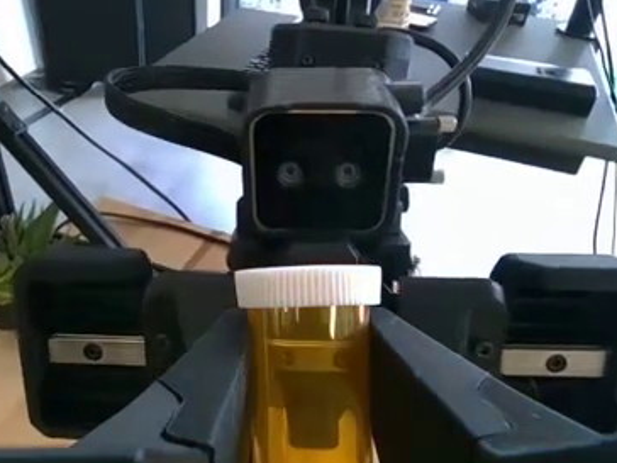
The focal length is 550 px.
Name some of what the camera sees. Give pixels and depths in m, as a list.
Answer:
- cap (309,287): 0.096 m

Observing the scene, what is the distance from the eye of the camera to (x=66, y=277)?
14.8 cm

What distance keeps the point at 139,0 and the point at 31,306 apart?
297.1 cm

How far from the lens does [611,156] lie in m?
0.735

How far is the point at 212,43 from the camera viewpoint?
1.112 meters

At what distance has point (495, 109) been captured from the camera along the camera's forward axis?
797 mm

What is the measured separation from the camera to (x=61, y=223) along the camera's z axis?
57.0 centimetres

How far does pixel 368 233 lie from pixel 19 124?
46.4 centimetres

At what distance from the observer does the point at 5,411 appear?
19.06 inches

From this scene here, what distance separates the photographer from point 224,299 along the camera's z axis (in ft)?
0.527

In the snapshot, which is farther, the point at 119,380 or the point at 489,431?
the point at 119,380

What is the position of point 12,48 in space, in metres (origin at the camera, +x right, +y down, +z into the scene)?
(-1.606, -0.995, 2.833)

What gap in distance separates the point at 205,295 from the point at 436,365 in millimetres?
93

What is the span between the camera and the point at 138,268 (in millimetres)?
153

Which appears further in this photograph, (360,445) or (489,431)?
(360,445)

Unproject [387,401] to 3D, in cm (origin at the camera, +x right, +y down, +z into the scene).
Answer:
(1.2, 2.6, 8.6)

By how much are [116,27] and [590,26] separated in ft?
7.904

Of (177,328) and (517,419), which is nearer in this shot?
(517,419)
